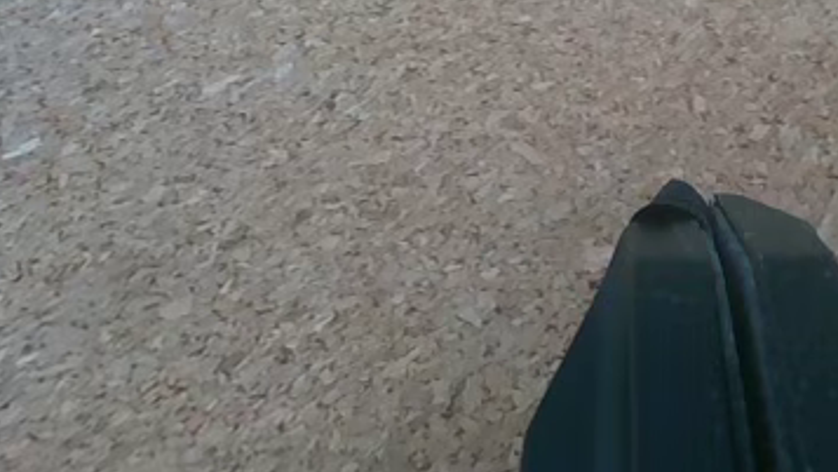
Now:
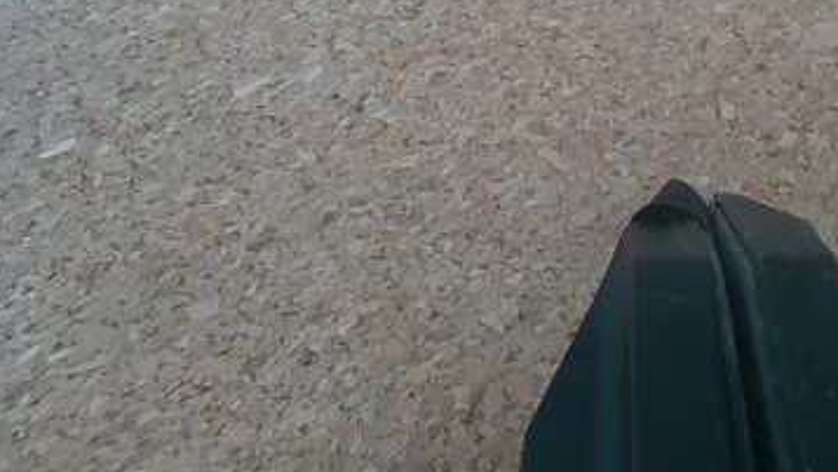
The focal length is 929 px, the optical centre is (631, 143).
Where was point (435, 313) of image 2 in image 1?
[412, 308]
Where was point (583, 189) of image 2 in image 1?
[557, 182]
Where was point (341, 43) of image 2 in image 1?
[311, 40]
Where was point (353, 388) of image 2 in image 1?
[330, 385]
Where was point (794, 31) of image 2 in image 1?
[764, 25]
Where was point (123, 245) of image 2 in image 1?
[91, 246]
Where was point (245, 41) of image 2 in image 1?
[212, 38]
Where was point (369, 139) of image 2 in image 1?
[341, 136]
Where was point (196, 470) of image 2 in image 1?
[172, 471]
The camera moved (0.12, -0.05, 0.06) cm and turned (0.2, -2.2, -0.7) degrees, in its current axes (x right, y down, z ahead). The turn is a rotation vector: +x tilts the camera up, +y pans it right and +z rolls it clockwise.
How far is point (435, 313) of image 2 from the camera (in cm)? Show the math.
Same point in image 1: (412, 308)
Lens distortion: small
With the camera's turn undone = (412, 308) rotated by (-0.2, 2.2, 0.7) degrees = (447, 308)
Disparity in x = 447 - 435 = 12 px
Pixels from centre = 447 - 631 = -184 px
Depth = (focal length × move right - pixels from centre × move ahead) / disparity = (929 × 0.12 - (-184) × 0.06) / 12 = (111.48 - (-11.04)) / 12 = 122.52 / 12 = 10.2 cm
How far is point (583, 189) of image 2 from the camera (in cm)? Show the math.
Same point in image 1: (557, 182)
Lens distortion: small
With the camera's turn undone = (557, 182) rotated by (-0.2, 2.2, 0.7) degrees = (592, 184)
Disparity in x = 592 - 583 = 9 px, too small to triangulate
Estimated depth ≈ 11.9 cm
